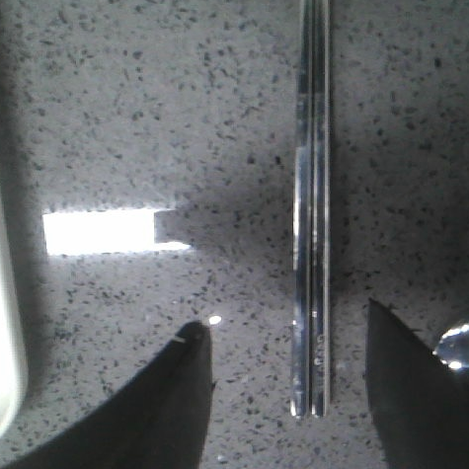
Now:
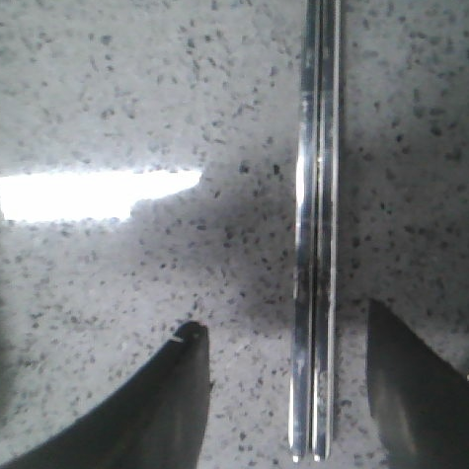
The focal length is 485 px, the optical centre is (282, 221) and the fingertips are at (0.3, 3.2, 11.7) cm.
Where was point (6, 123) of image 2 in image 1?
[52, 125]
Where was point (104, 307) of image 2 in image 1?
[131, 283]
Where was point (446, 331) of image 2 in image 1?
[425, 299]
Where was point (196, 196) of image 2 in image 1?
[211, 185]
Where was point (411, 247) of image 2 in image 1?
[392, 225]
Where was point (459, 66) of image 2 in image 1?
[427, 72]
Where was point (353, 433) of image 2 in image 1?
[348, 395]
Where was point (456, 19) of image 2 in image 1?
[424, 34]
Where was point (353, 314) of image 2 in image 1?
[345, 286]
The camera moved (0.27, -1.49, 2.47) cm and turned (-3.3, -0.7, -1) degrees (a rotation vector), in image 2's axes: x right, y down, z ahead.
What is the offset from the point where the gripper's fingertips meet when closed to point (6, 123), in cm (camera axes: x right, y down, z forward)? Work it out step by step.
In image 1: (52, 125)
Lens distortion: small
Without the rotation = (52, 125) rotated by (3.3, 0.7, 1) degrees = (58, 92)
Disparity in x = 58 - 6 = 52 px
Pixels from centre = 58 - 282 = -224 px
Depth = (focal length * move right - pixels from centre * move ahead) / disparity = (485 * 0.27 - (-224) * 2.47) / 52 = (130.95 - (-553.28)) / 52 = 684.23 / 52 = 13.2 cm
Right of the camera = (x - centre x) * depth / focal length = (6 - 282) * 13.2 / 485 = -7.5 cm
Down from the camera = (y - centre y) * depth / focal length = (123 - 221) * 13.2 / 485 = -2.7 cm
From the fingertips = (right, down, depth) - fingertips = (-7.5, -2.7, 13.2) - (0.3, 3.2, 11.7) = (-7.8, -5.9, 1.5) cm
If I closed now, would that point be between the fingertips? no
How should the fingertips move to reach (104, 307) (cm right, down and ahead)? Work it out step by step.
In image 1: (131, 283)
Lens distortion: small
Without the rotation = (131, 283) rotated by (3.3, 0.7, 1) degrees = (137, 252)
Disparity in y = 252 - 307 = -55 px
Pixels from centre = 252 - 221 = 31 px
Depth = (focal length * move down - pixels from centre * move ahead) / disparity = (485 * (-1.49) - 31 * 2.47) / (-55) = (-722.65 - 76.57) / (-55) = -799.22 / (-55) = 14.5 cm
Right of the camera = (x - centre x) * depth / focal length = (104 - 282) * 14.5 / 485 = -5.3 cm
Down from the camera = (y - centre y) * depth / focal length = (307 - 221) * 14.5 / 485 = 2.6 cm
From the fingertips = (right, down, depth) - fingertips = (-5.3, 2.6, 14.5) - (0.3, 3.2, 11.7) = (-5.6, -0.6, 2.8) cm
If I closed now, would that point be between the fingertips? no
